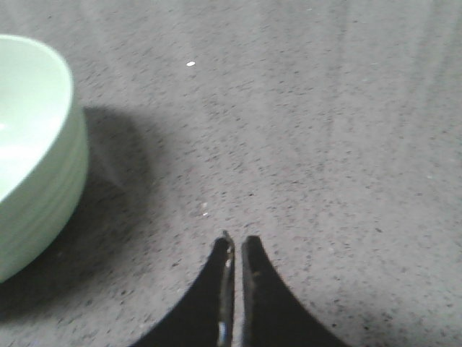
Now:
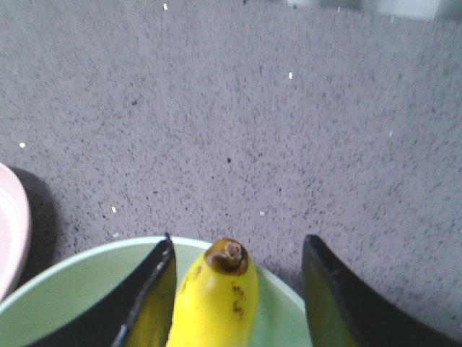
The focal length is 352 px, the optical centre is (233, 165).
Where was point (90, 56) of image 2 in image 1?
out of view
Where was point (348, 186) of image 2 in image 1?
[119, 55]
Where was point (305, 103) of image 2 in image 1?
[88, 22]
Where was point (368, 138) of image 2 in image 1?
[133, 30]
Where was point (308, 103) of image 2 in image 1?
[90, 22]
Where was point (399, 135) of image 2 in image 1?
[154, 24]
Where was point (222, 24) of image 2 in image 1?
out of view
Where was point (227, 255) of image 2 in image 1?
moved
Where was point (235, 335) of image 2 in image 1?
out of view
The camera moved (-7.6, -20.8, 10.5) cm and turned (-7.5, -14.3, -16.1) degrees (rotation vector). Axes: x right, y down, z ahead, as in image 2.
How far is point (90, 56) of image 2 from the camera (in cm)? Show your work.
Same point in image 1: out of view, so can't triangulate
Estimated depth ≈ 43.2 cm
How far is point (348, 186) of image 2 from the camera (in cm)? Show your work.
Same point in image 1: (119, 55)
Lens distortion: small
With the camera's turn undone = (119, 55) rotated by (7.5, 14.3, 16.1) degrees = (247, -8)
Shift in y = -8 - 186 = -194 px
Pixels from centre = -8 - 165 = -173 px
Depth = (focal length × move down - pixels from centre × move ahead) / shift = (352 × (-20.8) - (-173) × 10.5) / (-194) = (-7321.6 - (-1816.5)) / (-194) = -5505.1 / (-194) = 28.4 cm
